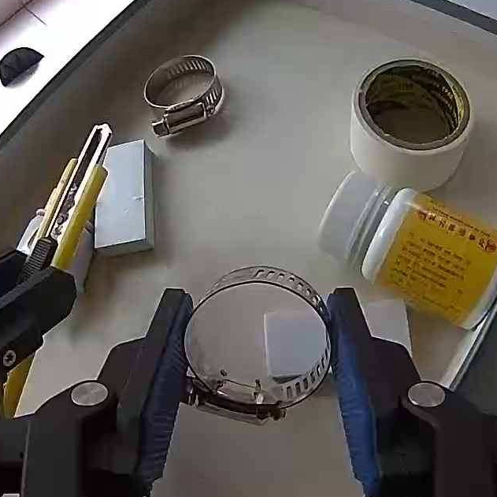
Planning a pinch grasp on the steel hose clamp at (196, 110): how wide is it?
34 millimeters

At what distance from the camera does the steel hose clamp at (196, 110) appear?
209 millimeters

